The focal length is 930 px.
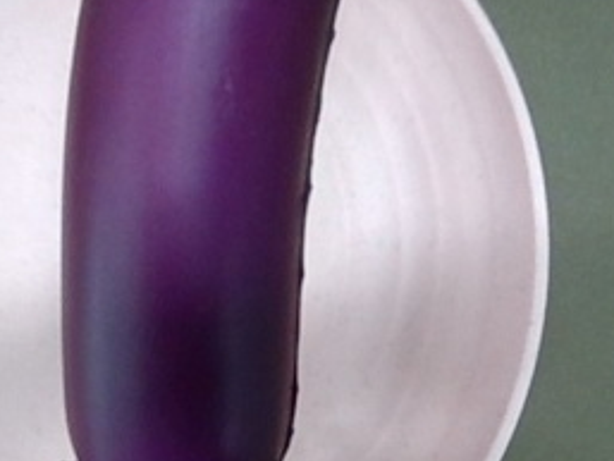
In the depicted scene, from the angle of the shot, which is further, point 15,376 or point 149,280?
point 15,376

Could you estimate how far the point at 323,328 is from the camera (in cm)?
21.3

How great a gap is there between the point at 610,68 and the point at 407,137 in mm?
57

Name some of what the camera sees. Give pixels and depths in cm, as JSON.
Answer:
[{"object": "eggplant", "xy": [206, 185], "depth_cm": 11.1}]

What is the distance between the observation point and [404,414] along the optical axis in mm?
208

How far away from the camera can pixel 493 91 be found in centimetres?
20.4

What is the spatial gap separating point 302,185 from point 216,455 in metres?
0.037

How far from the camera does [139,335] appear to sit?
11.7 cm

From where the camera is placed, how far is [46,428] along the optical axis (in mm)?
207

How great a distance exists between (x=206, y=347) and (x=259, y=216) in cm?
1.8

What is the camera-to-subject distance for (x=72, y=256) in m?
0.120

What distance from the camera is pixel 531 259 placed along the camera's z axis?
200 mm

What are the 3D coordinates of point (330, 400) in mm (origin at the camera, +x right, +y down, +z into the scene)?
(5, 38, 212)

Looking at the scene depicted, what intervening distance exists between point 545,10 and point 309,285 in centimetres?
8.9

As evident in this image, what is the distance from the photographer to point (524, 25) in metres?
0.228

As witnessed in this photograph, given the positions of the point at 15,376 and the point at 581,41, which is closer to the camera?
the point at 15,376

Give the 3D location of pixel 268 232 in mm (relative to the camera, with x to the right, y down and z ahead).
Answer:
(-5, 0, 117)

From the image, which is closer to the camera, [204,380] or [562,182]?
[204,380]
